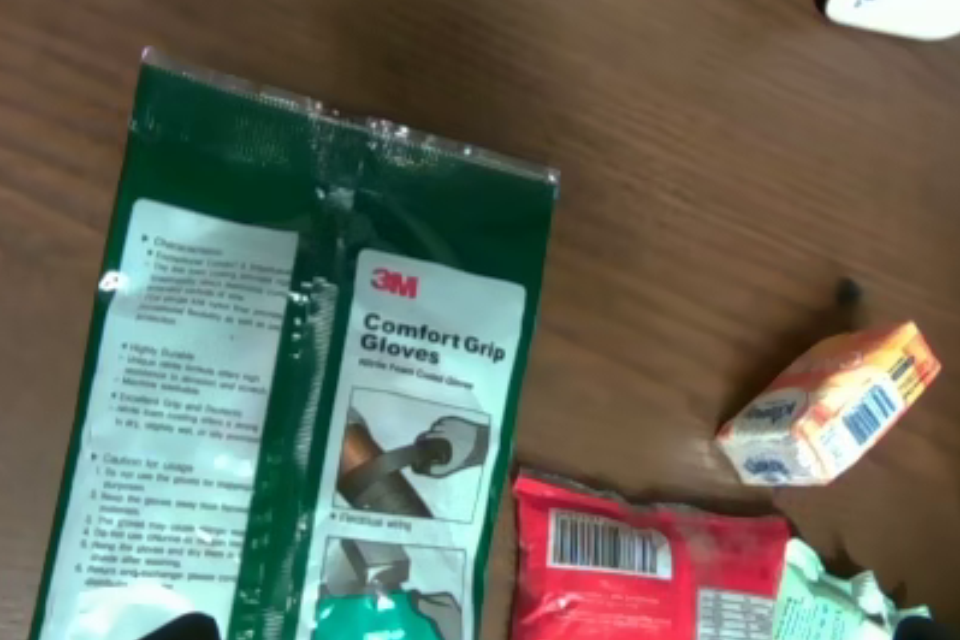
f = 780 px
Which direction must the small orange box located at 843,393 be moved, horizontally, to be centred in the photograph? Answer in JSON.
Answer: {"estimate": "left"}
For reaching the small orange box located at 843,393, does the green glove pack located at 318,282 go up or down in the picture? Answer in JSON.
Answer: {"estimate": "down"}
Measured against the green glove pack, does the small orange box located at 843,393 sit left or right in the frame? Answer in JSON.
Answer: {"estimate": "right"}
